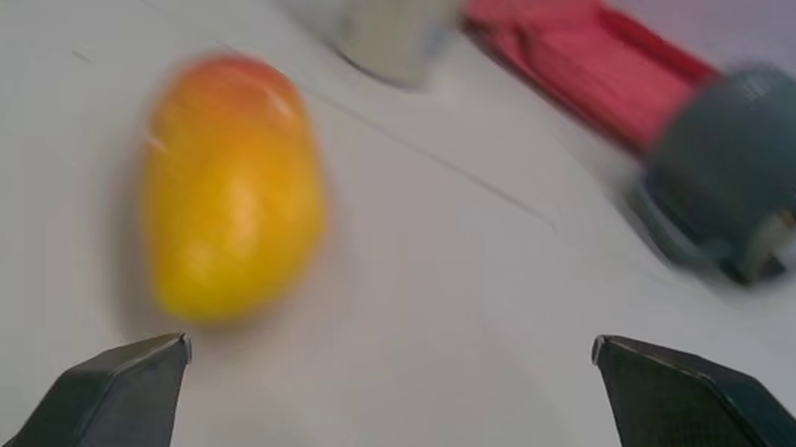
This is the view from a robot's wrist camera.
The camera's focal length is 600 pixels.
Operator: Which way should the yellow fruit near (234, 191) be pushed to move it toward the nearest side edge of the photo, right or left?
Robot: Left
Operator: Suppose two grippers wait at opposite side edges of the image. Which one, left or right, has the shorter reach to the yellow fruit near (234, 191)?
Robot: Left
